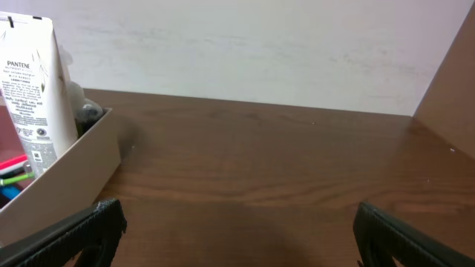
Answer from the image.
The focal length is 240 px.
For the TCP to aim directly at the white tube located at x=32, y=86, the required in-plane correction is 183 mm to the left and 20 mm up.
The approach-axis offset between the TCP and the white tube located at x=32, y=86 is 138 mm.
